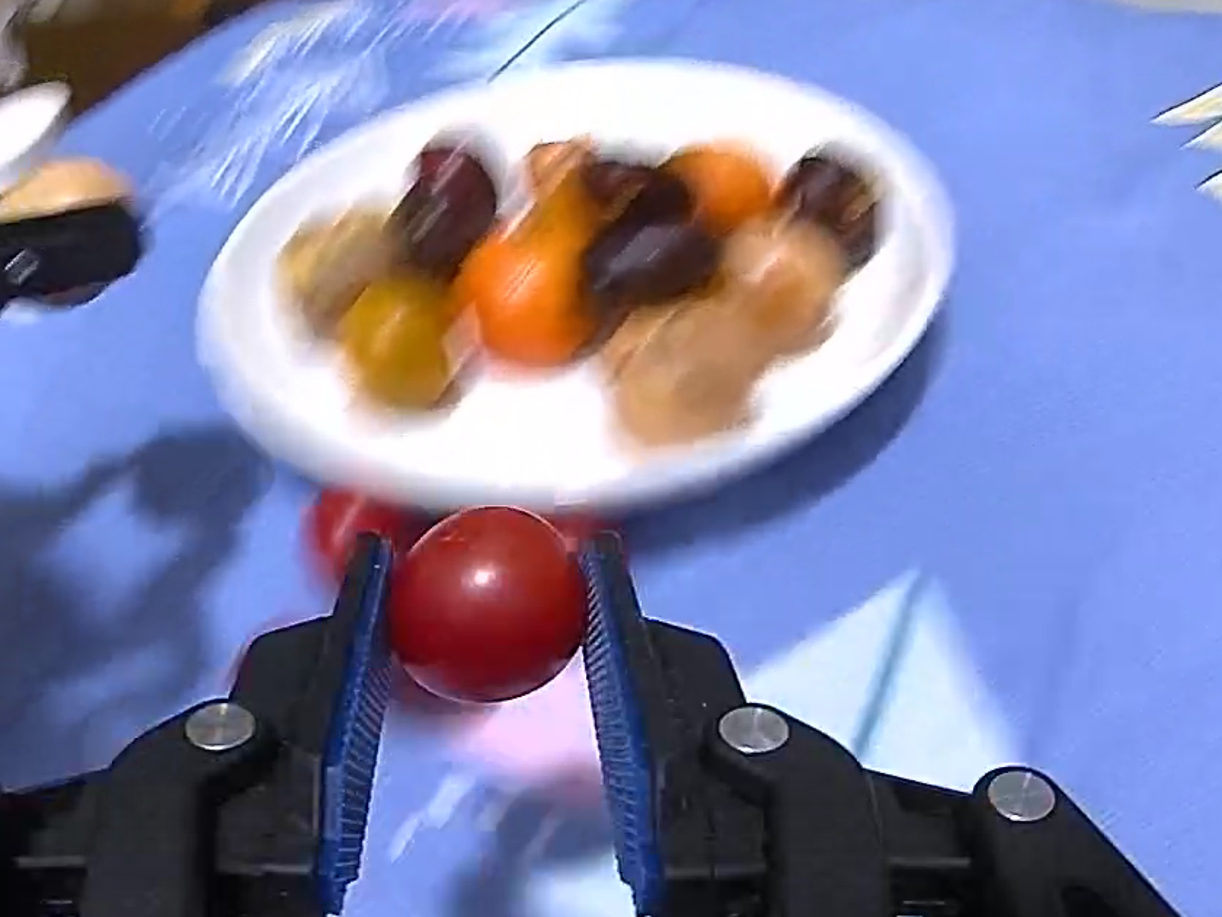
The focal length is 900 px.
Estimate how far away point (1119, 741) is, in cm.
15.8
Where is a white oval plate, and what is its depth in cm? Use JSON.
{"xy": [537, 441], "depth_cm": 26.2}
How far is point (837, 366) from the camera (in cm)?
25.9
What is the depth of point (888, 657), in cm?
19.4
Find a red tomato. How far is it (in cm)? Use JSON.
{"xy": [488, 604], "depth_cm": 12.0}
